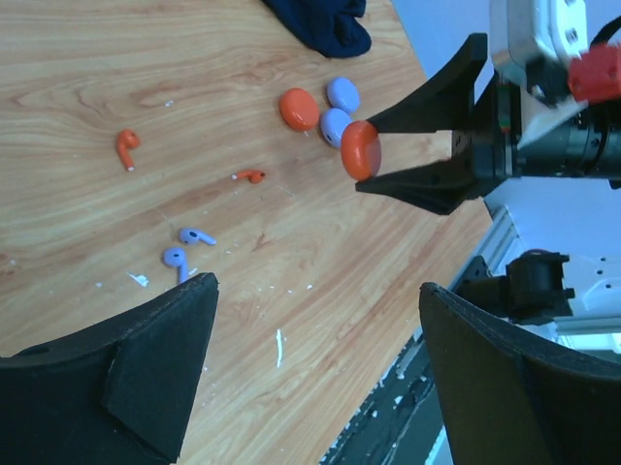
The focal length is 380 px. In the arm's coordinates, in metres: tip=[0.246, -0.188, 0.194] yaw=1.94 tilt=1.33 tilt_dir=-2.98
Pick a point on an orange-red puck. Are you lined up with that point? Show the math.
Orange-red puck: at (361, 149)
Spot straight below the gripper: (158, 327)
Error right in the picture: about 0.091 m
Error up in the picture: about 0.136 m
Picture right, in the arm's axes = (cos(yaw), sin(yaw)) = (cos(1.94), sin(1.94)) = (-0.361, 0.933)
Picture up, in the arm's axes = (-sin(yaw), cos(yaw)) = (-0.933, -0.361)
Move = error right * picture right + error up * picture up = 0.091 * (-0.361, 0.933) + 0.136 * (-0.933, -0.361) = (-0.160, 0.036) m
New position = tip + move = (0.246, -0.188) + (-0.160, 0.036) = (0.086, -0.152) m
Length of the move = sqrt((-0.160)^2 + 0.036^2) = 0.164 m
Lined up (within 0.02 m)? 0.164 >= 0.02, so no
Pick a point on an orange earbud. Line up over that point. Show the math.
Orange earbud: at (128, 140)
Spot straight below the gripper: (158, 327)
Error right in the picture: about -0.052 m
Error up in the picture: about 0.136 m
Picture right, in the arm's axes = (cos(yaw), sin(yaw)) = (cos(1.94), sin(1.94)) = (-0.361, 0.933)
Picture up, in the arm's axes = (-sin(yaw), cos(yaw)) = (-0.933, -0.361)
Move = error right * picture right + error up * picture up = -0.052 * (-0.361, 0.933) + 0.136 * (-0.933, -0.361) = (-0.108, -0.098) m
New position = tip + move = (0.246, -0.188) + (-0.108, -0.098) = (0.138, -0.286) m
Length of the move = sqrt((-0.108)^2 + (-0.098)^2) = 0.146 m
Lined up before the move (within 0.02 m)? 0.146 >= 0.02, so no
